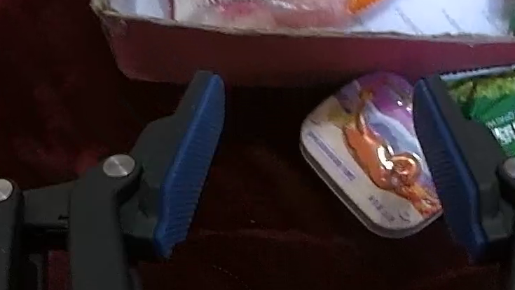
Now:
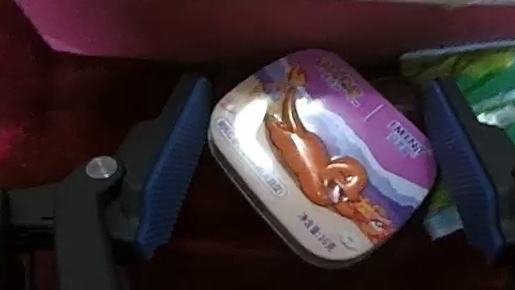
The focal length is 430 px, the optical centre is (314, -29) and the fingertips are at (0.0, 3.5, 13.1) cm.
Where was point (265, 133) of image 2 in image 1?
[342, 138]
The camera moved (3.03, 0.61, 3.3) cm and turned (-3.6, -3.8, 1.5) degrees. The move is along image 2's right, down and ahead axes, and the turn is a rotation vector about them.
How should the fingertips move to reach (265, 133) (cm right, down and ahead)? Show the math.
In image 1: (342, 138)
Lens distortion: small
With the camera's turn undone = (342, 138) rotated by (3.6, 3.8, -1.5) degrees = (374, 107)
Parallax in x = 374 - 265 = 109 px
Pixels from centre = 374 - 314 = 60 px
Depth = (focal length * move right - pixels from centre * move ahead) / parallax = (430 * 3.03 - 60 * 3.3) / 109 = (1302.9 - 198) / 109 = 1104.9 / 109 = 10.1 cm
Right of the camera ~ -1.2 cm
Down from the camera ~ 4.0 cm
Offset = (right, down, depth) - fingertips = (-1.2, 4.0, 10.1) - (0.0, 3.5, 13.1) = (-1.2, 0.5, -3.0) cm
Between the fingers? maybe
